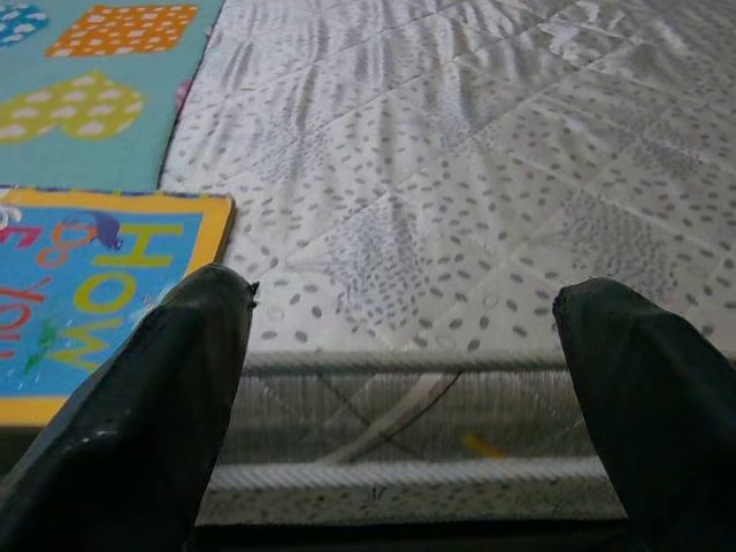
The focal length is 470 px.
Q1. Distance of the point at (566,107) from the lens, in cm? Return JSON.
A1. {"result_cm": 42.0}

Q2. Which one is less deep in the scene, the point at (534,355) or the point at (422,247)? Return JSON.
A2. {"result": "point at (534,355)"}

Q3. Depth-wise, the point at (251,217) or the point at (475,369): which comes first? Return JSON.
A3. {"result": "point at (475,369)"}

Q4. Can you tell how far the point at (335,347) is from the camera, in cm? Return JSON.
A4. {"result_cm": 25.2}

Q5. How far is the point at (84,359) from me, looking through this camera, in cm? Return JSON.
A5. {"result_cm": 22.9}

